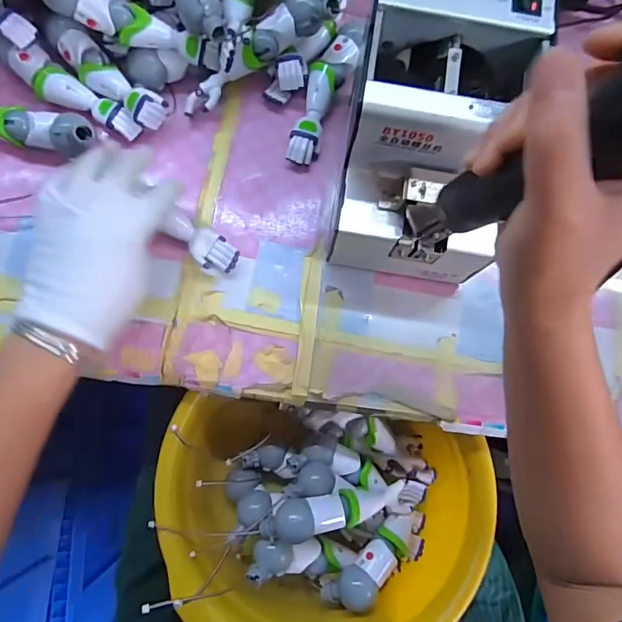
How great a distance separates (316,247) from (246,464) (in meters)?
0.230

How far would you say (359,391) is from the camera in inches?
15.49

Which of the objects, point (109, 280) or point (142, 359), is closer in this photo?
point (109, 280)

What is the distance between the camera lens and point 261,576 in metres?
0.392

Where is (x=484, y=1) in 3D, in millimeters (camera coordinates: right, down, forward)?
(117, -209, 308)

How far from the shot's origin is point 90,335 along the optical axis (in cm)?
30.3

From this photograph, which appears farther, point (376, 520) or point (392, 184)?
point (376, 520)

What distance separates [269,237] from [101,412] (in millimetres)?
558

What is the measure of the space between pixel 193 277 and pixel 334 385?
0.509ft

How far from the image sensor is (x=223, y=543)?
413mm

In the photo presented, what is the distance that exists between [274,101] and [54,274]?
10.17 inches

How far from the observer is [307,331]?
0.399 meters

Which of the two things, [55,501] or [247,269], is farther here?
[55,501]

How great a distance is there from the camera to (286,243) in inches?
16.35

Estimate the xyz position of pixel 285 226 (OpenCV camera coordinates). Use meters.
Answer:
(-0.024, -0.078, 0.418)

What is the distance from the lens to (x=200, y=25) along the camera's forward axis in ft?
1.257

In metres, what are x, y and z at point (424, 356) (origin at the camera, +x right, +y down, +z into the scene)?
(0.101, 0.041, 0.405)

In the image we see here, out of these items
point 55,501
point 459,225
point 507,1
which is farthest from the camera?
point 55,501

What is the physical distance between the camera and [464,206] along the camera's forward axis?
0.866ft

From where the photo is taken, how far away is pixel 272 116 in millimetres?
437

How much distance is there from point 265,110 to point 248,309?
195 millimetres

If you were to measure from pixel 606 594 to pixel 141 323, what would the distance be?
1.221ft

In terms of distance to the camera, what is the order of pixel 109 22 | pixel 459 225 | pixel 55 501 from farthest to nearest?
pixel 55 501 → pixel 109 22 → pixel 459 225
